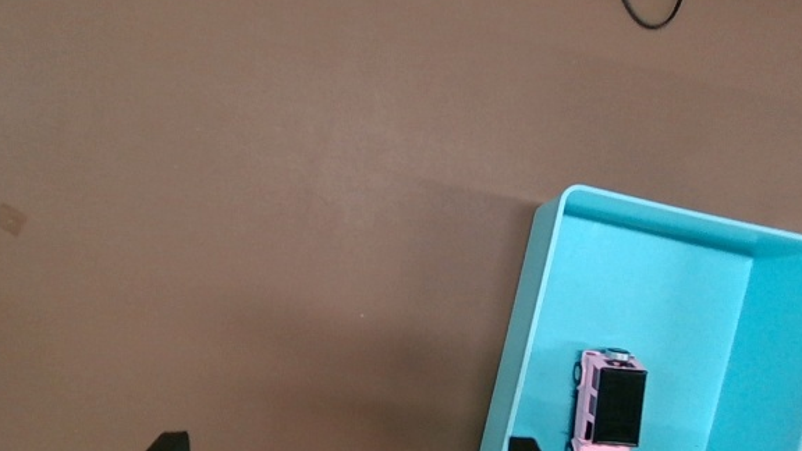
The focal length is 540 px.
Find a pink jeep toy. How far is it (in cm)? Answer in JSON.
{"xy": [610, 376], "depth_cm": 47.8}
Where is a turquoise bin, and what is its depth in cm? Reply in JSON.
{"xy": [717, 301], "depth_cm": 52.7}
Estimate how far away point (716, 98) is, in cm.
51.9
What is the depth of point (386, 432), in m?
0.530
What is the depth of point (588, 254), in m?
0.523
